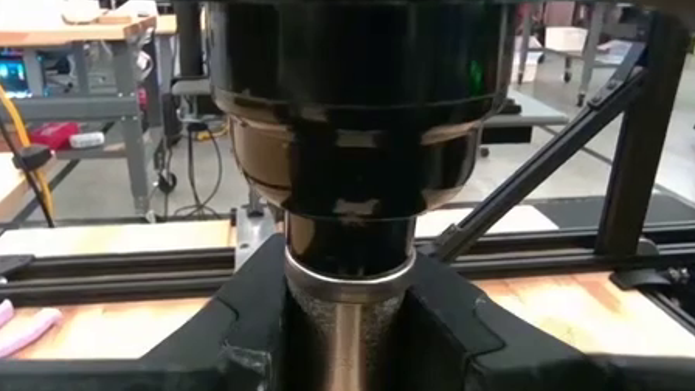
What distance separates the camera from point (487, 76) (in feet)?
0.211

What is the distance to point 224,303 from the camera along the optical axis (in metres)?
0.071

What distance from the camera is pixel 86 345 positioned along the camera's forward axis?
1.294 feet

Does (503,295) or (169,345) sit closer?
(169,345)

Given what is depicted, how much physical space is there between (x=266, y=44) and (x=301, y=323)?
4.3cm

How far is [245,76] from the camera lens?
0.063 meters

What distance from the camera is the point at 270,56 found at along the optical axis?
61mm

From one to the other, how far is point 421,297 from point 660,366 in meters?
0.041

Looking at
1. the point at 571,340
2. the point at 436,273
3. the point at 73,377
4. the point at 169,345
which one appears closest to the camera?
the point at 73,377

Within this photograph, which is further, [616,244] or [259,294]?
[616,244]

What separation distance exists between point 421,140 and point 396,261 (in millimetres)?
21

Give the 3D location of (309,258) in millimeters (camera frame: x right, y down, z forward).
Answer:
(-6, 9, 76)

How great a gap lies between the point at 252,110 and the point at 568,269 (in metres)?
0.516

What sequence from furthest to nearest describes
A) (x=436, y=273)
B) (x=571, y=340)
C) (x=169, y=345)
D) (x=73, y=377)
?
(x=571, y=340), (x=436, y=273), (x=169, y=345), (x=73, y=377)

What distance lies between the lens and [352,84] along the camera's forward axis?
0.060 metres

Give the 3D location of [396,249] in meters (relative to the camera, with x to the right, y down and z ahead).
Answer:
(0.007, 0.008, 0.076)

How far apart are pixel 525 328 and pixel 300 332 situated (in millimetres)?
33

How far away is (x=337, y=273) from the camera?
7.5 centimetres

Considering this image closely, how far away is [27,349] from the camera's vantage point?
38.0 centimetres

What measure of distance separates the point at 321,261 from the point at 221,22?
0.120ft

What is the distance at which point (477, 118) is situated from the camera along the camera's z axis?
0.066m

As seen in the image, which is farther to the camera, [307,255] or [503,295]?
[503,295]

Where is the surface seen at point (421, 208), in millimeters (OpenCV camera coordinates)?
(10, 2, 71)
